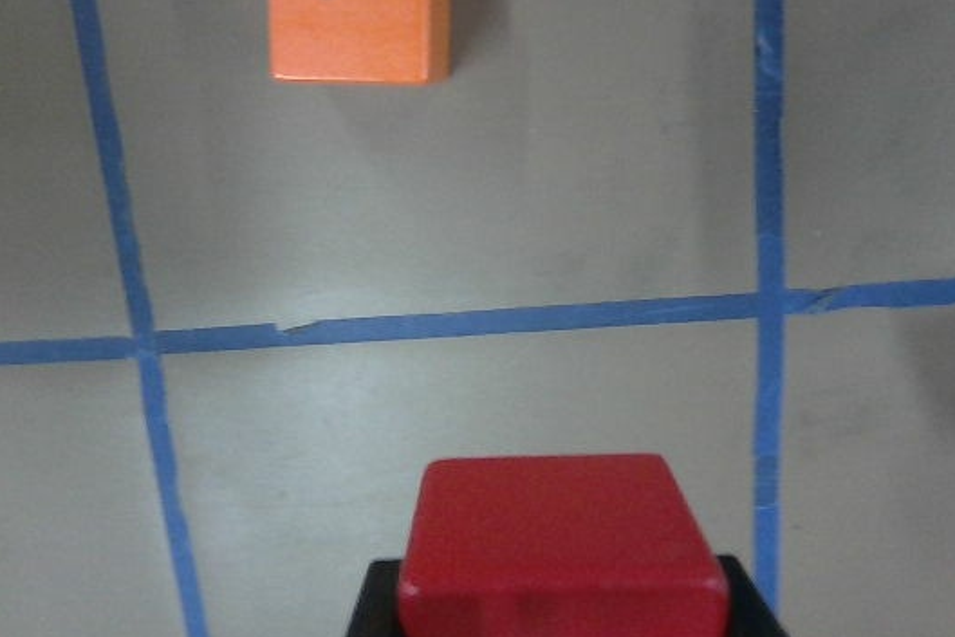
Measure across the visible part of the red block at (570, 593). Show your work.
Actual size: about 4.9 cm
Opposite edges: (399, 593), (726, 593)
Apparent size = 726 - 399 = 327 px
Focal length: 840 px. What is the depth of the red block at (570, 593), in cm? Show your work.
Distance from the camera = focal length * actual size / apparent size = 840 * 4.9 / 327 = 12.6 cm
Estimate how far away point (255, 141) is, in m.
0.310
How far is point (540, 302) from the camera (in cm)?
31.8
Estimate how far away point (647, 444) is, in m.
0.330
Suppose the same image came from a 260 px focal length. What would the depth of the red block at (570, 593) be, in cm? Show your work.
Distance from the camera = focal length * actual size / apparent size = 260 * 4.9 / 327 = 3.9 cm
